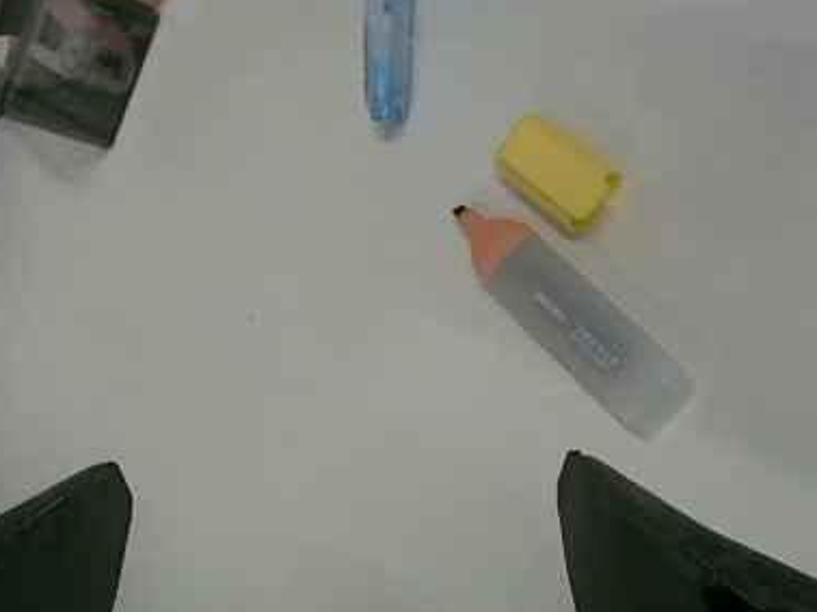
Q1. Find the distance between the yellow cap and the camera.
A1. 27 centimeters

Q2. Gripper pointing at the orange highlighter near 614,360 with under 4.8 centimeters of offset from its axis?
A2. nope

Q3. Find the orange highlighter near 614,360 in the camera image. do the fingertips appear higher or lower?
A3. lower

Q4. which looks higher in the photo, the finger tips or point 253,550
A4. the finger tips

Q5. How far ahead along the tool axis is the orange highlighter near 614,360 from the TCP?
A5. 9 centimeters

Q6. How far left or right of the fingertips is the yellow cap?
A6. right by 6 centimeters

